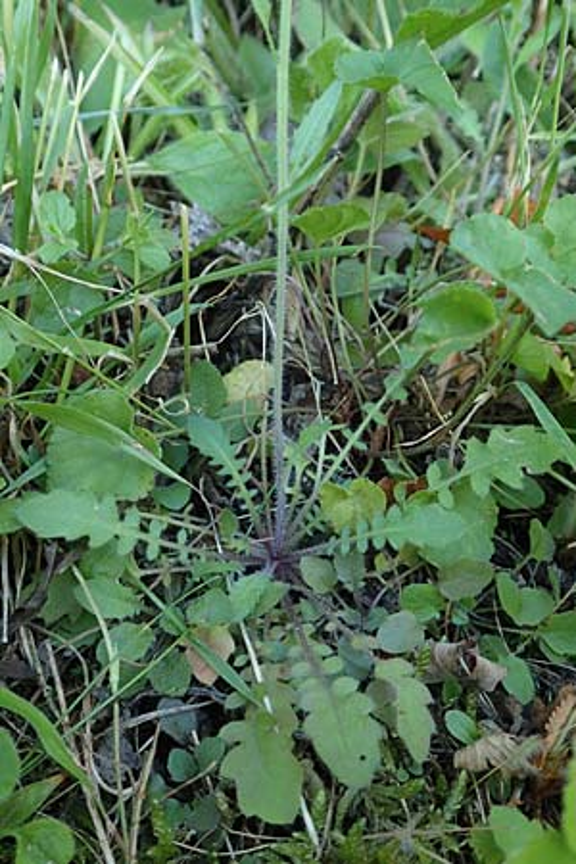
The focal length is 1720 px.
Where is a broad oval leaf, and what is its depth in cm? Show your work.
Pixel: (264, 768)
Edges: (246, 719), (283, 824)
Apparent span = sqrt((283 - 246)**2 + (824 - 719)**2) = 111 px
Real span ~ 3.7 cm
Distance from the camera = focal length * real span / apparent span = 1720 * 3.7 / 111 = 57.3 cm
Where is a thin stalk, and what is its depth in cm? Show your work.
Pixel: (187, 294)
Edges: (183, 204), (187, 392)
Apparent span = sqrt((187 - 183)**2 + (392 - 204)**2) = 188 px
Real span ~ 7.0 cm
Distance from the camera = focal length * real span / apparent span = 1720 * 7.0 / 188 = 64.0 cm
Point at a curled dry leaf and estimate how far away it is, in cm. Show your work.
Pixel: (500, 753)
Edges: (454, 757), (538, 749)
Apparent span = sqrt((538 - 454)**2 + (757 - 749)**2) = 84 px
Real span ~ 3.0 cm
Distance from the camera = focal length * real span / apparent span = 1720 * 3.0 / 84 = 61.4 cm
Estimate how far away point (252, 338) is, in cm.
70.6
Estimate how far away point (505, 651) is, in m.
0.63
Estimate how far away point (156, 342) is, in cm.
66.2
